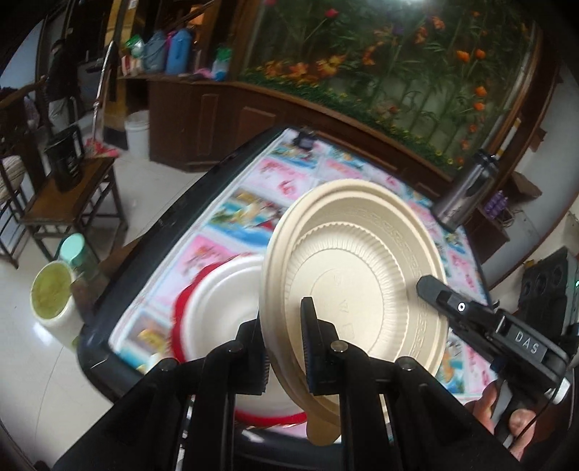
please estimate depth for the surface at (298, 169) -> 52.9 centimeters
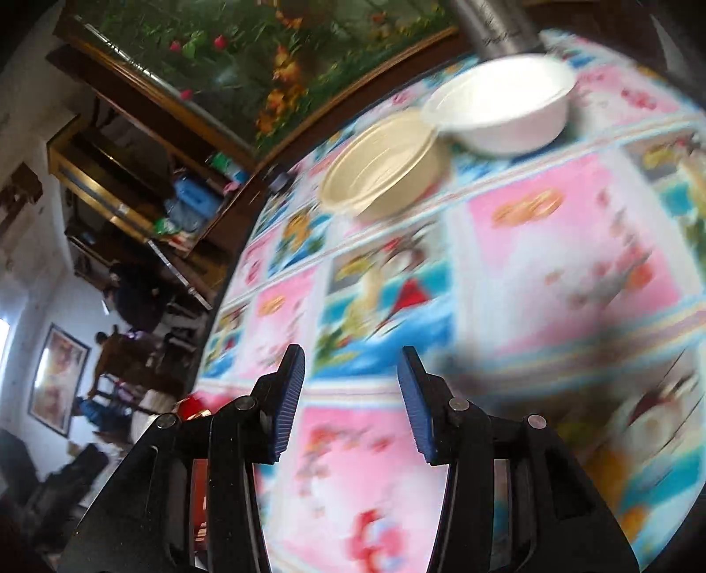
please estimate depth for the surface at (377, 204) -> 21.1 centimeters
